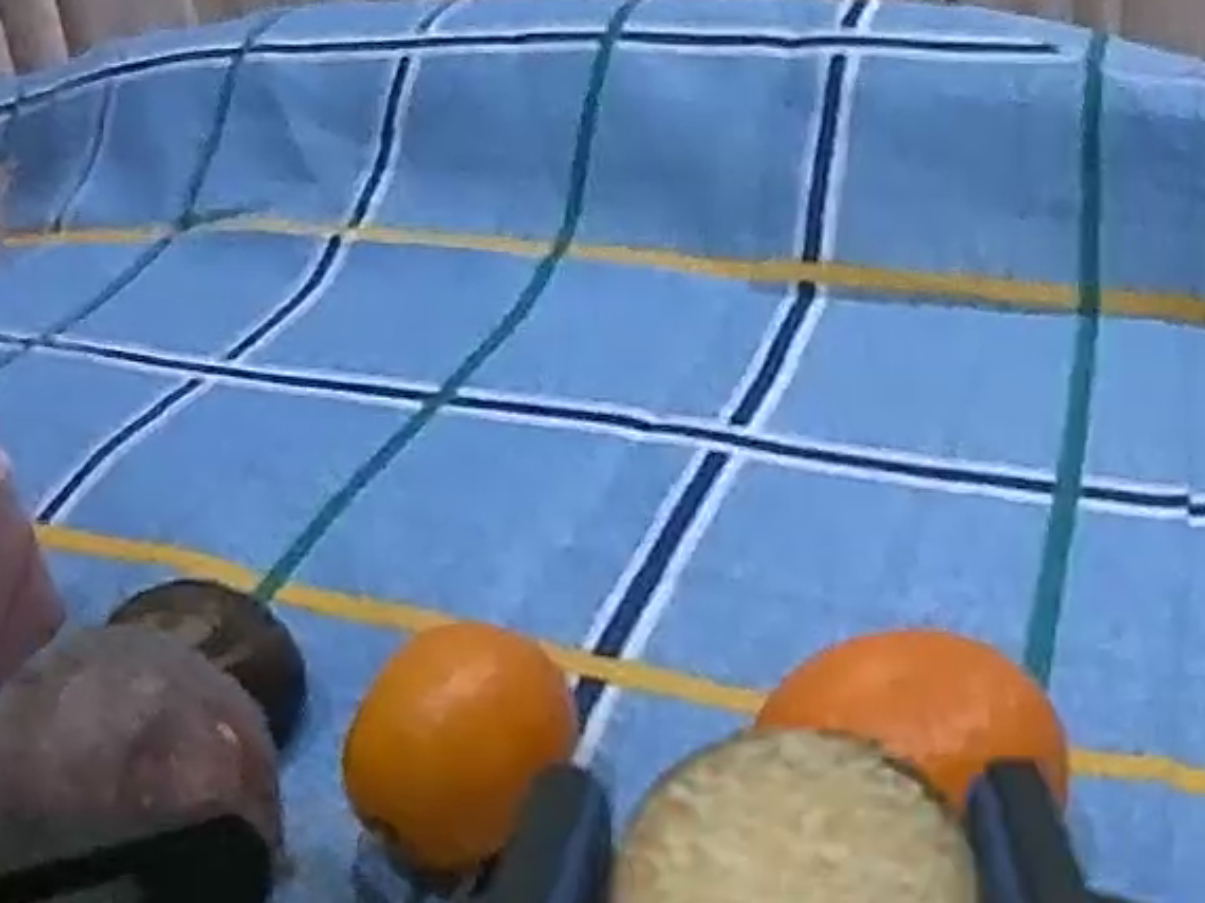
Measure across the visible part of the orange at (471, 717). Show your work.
True span ≈ 3.8 cm
Opposite edges: (381, 838), (530, 640)
Apparent span = √((530 - 381)² + (838 - 640)²) = 248 px
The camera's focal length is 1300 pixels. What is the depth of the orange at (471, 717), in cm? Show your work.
Depth = focal length · true span / apparent span = 1300 · 3.8 / 248 = 19.9 cm
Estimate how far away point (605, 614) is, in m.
0.25
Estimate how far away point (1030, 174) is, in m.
0.34
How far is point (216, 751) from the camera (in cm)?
15.1
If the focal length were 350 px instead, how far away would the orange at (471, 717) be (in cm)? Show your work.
Depth = focal length · true span / apparent span = 350 · 3.8 / 248 = 5.4 cm
